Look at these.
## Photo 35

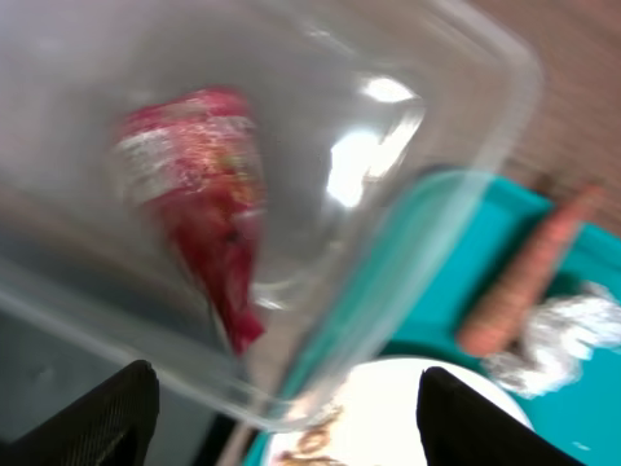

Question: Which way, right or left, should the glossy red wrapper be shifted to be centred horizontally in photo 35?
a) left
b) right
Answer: b

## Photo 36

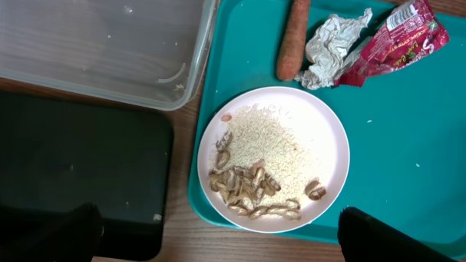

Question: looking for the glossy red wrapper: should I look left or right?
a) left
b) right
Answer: b

